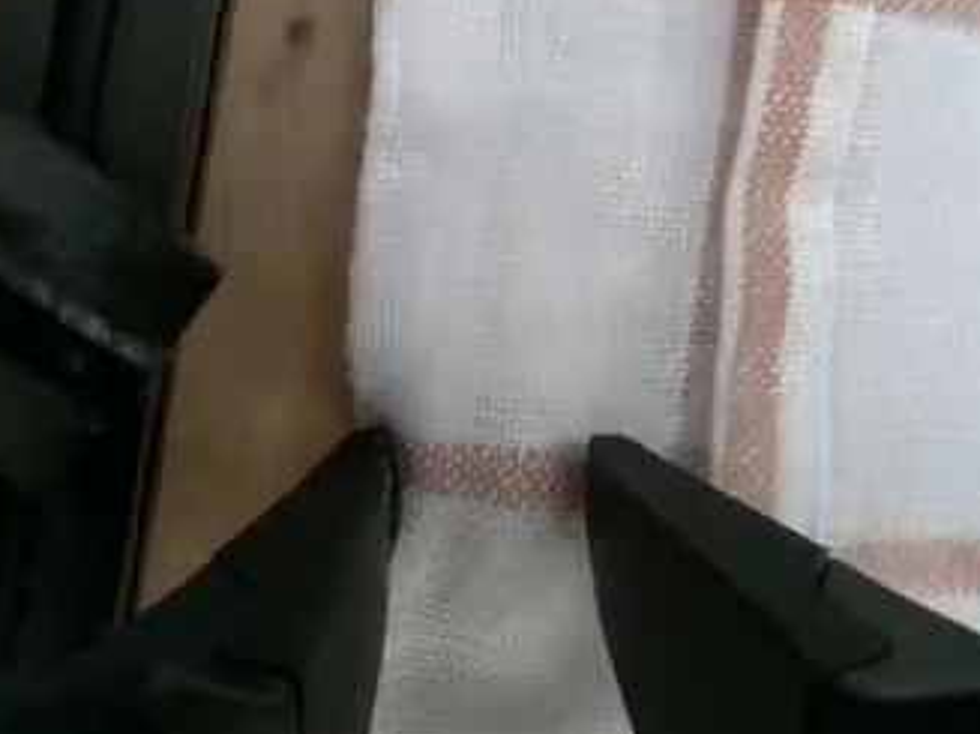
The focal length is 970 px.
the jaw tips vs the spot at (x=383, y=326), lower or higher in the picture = lower
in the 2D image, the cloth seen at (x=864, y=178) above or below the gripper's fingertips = above
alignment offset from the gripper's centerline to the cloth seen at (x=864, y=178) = 4.2 centimeters to the right / 3.3 centimeters up
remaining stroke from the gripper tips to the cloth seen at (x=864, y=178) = 1.3 centimeters
